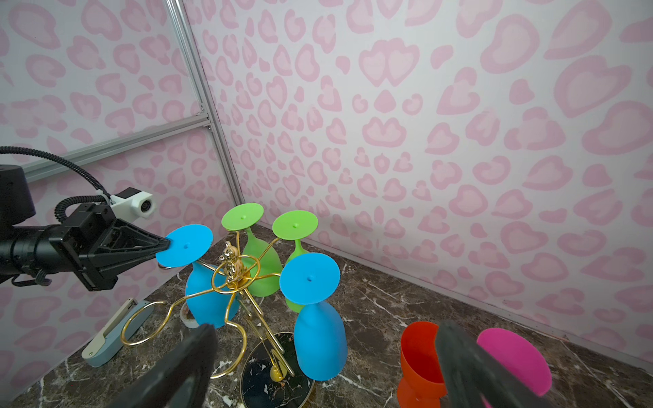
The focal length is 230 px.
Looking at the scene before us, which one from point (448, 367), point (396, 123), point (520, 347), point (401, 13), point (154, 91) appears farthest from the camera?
point (154, 91)

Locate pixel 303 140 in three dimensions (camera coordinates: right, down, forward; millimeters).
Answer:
(-61, -173, 652)

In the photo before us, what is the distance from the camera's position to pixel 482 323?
0.52m

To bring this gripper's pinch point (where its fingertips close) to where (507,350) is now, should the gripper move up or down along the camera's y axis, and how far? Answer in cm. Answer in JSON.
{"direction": "down", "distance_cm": 15.4}

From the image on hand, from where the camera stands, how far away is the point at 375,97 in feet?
1.63

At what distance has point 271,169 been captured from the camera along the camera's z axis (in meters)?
0.78

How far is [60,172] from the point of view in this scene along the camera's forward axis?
1.758 ft

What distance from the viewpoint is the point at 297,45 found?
1.757ft

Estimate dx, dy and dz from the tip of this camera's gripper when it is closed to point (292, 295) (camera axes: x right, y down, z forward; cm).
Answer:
(-3.6, 4.7, 17.2)

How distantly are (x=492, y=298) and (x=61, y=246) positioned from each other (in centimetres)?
80.0

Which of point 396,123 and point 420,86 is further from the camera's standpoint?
point 396,123

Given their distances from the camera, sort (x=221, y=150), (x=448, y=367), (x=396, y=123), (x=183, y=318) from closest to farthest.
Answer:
(x=448, y=367) → (x=396, y=123) → (x=183, y=318) → (x=221, y=150)

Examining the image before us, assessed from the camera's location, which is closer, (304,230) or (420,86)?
(304,230)

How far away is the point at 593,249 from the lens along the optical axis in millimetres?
413

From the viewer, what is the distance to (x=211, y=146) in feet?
2.71

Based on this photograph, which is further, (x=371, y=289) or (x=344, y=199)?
(x=344, y=199)

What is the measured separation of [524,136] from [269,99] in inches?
23.09

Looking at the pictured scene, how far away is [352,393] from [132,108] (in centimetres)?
84.2

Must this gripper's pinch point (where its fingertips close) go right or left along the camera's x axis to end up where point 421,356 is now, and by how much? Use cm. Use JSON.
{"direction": "right", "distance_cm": 16.5}

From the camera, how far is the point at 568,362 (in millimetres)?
446

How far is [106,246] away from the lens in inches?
11.71

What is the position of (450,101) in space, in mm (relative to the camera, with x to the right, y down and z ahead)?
(236, -184, 429)

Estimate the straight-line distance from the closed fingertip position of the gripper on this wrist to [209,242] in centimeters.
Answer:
29.3

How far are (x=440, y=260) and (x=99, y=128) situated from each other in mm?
924

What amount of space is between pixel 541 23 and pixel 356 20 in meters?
0.29

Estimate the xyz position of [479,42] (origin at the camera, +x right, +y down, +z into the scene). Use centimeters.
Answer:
(25.3, -25.0, 37.3)

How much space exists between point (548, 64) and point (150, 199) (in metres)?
0.66
